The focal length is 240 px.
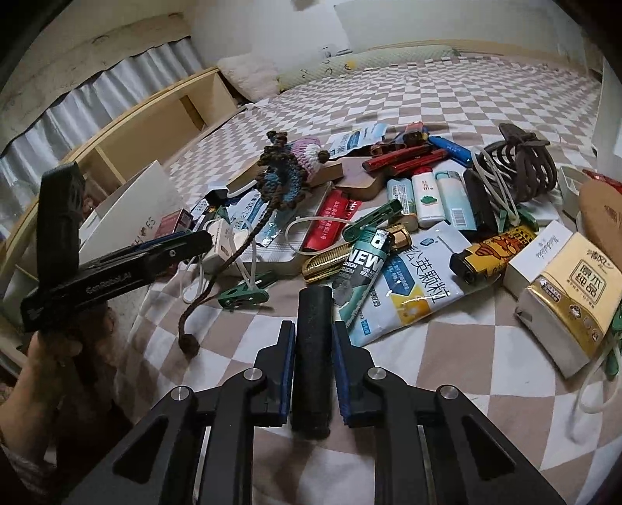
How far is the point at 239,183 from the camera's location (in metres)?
0.277

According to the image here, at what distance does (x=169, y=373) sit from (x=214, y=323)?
0.062 m

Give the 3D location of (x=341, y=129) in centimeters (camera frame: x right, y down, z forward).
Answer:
(4.9, -24.2, 37.1)

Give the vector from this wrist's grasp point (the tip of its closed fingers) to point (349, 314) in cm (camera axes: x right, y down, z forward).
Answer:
(1.9, -1.0, 0.3)

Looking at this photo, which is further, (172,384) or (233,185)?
(233,185)

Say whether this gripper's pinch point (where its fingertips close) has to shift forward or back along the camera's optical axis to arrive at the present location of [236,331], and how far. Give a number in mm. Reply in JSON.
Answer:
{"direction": "forward", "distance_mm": 36}

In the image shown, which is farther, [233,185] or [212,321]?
[233,185]

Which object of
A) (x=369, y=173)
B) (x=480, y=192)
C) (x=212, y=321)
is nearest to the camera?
(x=480, y=192)

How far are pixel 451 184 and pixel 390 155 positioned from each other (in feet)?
0.221

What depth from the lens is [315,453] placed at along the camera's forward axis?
3.59 inches

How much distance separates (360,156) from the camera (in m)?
0.254

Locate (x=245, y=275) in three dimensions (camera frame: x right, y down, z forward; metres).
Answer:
(-0.053, 0.006, 0.182)

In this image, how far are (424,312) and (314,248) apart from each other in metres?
0.095

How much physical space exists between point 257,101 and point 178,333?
1.136 meters

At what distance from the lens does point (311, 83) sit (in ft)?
2.880

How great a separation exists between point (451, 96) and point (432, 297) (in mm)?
481

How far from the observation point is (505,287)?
107 millimetres

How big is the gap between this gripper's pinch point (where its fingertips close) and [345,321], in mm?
18

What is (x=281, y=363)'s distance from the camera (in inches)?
3.39

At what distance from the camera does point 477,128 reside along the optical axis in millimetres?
229

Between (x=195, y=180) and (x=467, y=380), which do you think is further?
(x=195, y=180)

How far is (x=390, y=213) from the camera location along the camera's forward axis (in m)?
0.166

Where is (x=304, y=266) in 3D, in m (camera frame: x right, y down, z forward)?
(-0.006, -0.001, 0.171)

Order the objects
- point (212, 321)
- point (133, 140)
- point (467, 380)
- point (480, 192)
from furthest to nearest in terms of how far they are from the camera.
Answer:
point (133, 140) > point (212, 321) > point (480, 192) > point (467, 380)

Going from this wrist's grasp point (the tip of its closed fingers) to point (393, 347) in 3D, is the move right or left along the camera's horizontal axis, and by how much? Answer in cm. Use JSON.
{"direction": "right", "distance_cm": 4.1}

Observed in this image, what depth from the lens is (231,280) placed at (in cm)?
21.0

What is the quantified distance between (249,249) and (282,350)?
0.413 ft
